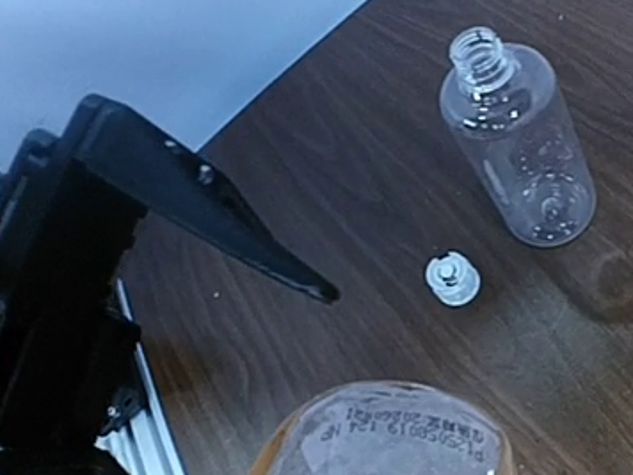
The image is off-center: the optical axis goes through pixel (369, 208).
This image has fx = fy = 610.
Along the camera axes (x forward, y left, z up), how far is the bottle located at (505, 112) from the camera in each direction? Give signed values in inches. [12.4, -2.9, 2.0]
